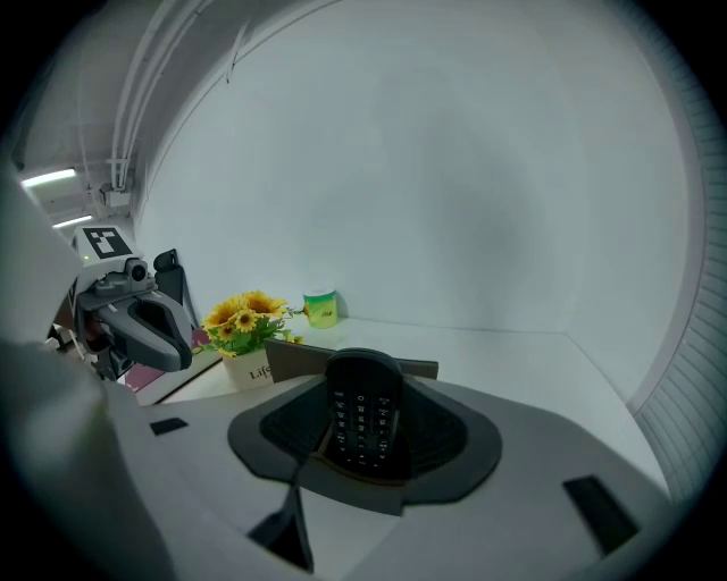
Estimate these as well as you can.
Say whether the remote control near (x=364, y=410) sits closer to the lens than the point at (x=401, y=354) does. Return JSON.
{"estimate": true}

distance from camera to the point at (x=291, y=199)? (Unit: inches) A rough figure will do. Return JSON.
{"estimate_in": 19}

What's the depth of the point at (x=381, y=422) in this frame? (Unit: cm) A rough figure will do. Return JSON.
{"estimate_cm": 10}

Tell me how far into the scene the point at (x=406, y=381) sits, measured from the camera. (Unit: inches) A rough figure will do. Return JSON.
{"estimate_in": 4}

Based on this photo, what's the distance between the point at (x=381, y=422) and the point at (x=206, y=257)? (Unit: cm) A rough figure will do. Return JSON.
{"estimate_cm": 119}

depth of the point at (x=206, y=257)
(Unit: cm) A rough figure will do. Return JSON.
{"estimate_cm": 78}

